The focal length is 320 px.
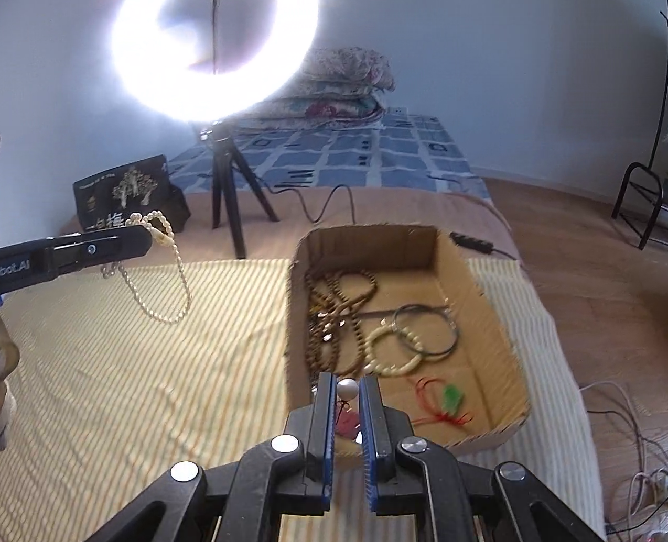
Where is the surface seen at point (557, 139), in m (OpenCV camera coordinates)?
(1.207, -0.754, 1.349)

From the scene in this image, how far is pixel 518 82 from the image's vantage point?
1240 millimetres

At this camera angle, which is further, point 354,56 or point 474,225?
point 354,56

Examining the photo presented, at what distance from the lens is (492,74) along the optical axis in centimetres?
125.7

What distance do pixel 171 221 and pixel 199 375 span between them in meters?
0.33

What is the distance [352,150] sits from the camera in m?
0.90

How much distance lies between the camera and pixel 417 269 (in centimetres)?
39.5

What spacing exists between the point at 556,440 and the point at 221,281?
0.42 m

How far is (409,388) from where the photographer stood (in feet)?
0.87

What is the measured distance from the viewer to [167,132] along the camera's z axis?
982 millimetres

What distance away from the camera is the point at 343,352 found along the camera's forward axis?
0.30m

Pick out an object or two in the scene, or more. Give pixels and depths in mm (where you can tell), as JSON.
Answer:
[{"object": "dark bangle", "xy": [426, 328]}, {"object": "cream bead bracelet", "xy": [391, 352]}, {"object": "necklace", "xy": [165, 299]}, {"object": "yellow striped cloth", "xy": [129, 378], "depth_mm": 283}, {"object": "green stone", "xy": [446, 398], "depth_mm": 249}, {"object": "black printed bag", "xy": [129, 194], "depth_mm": 484}]

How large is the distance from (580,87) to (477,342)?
1.79m

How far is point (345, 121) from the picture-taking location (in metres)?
1.10

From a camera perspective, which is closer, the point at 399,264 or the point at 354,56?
the point at 399,264

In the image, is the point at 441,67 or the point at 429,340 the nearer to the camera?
the point at 429,340

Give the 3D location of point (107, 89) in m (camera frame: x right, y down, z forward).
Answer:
(-0.646, -0.536, 0.647)

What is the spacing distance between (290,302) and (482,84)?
5.281 feet
